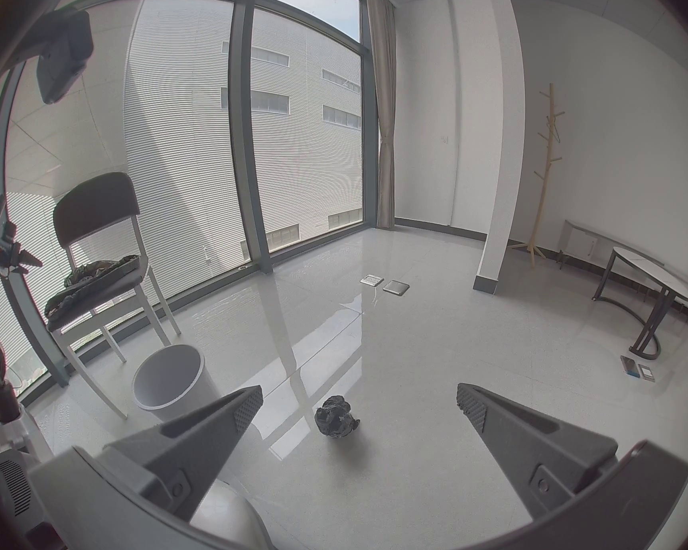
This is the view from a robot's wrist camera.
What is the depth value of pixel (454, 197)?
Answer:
80.4 inches.
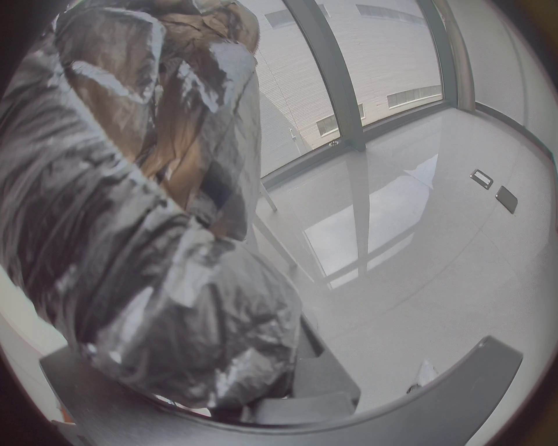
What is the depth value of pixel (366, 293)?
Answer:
15.3 inches.
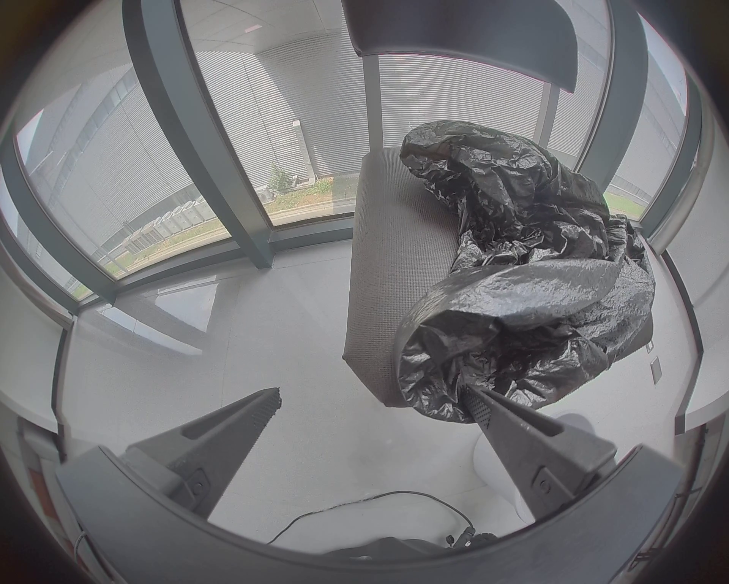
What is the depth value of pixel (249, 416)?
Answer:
2.7 inches.
